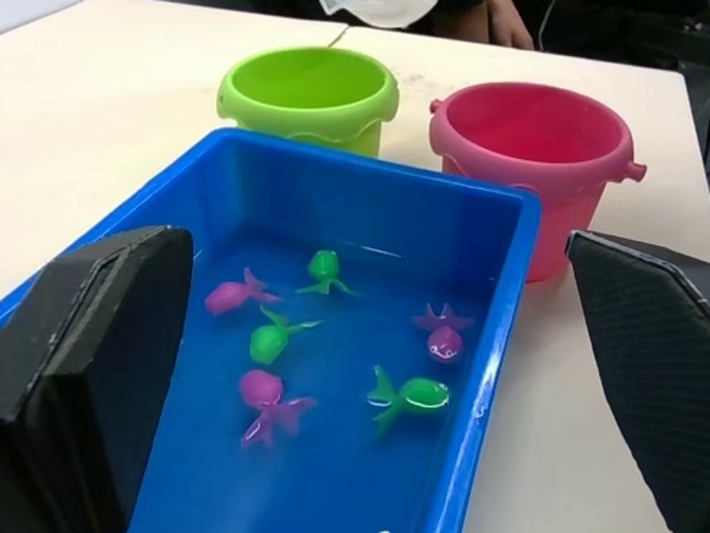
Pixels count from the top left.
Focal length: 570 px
(1) Not the pixel distance, the real one: how far is the surface at (25,20) from the surface at (391,460)?
a) 291.0 cm b) 569.5 cm c) 148.7 cm d) 76.0 cm
Solution: d)
(2) Not the pixel distance, the real one: how far is the surface at (537,530) from the surface at (305,214)?
a) 19.9 cm b) 32.8 cm
Solution: a)
(3) Not the pixel distance, the real one: how far is the surface at (414,247) from the surface at (308,327)?
a) 3.8 cm b) 7.2 cm
Solution: b)
(4) Looking at this photo, what's the depth of the surface at (108,296)?
a) 3.6 cm b) 12.4 cm c) 6.7 cm d) 23.0 cm
Solution: c)
(5) What distance is the surface at (537,530) from the camera at?
a) 22.9 cm b) 42.1 cm c) 6.8 cm d) 12.5 cm
Solution: a)
(6) Could you figure out which of the surface at (391,460) and the surface at (25,20) is farther away?
a) the surface at (25,20) b) the surface at (391,460)
Solution: a)
(7) Estimate depth: the surface at (308,327).
a) 295.5 cm b) 65.0 cm c) 30.5 cm d) 138.5 cm
Solution: c)
(8) Checking: how far is the surface at (414,247) from my camera right now?
a) 60.5 cm b) 226.1 cm c) 116.9 cm d) 31.3 cm
Solution: d)
